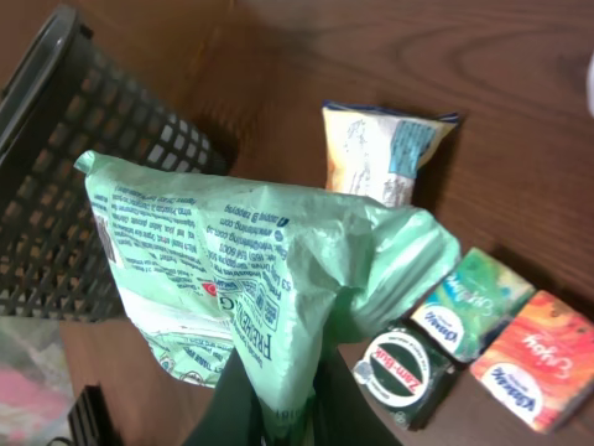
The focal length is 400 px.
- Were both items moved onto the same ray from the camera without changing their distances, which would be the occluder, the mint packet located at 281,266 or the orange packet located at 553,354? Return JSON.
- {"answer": "the mint packet"}
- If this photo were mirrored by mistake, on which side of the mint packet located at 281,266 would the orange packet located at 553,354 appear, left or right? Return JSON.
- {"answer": "left"}
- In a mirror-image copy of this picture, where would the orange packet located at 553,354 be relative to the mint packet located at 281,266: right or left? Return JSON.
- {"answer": "left"}
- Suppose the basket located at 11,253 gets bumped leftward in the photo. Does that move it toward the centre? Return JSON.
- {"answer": "no"}
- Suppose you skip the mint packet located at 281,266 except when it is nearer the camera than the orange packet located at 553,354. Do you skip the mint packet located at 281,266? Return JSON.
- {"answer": "no"}
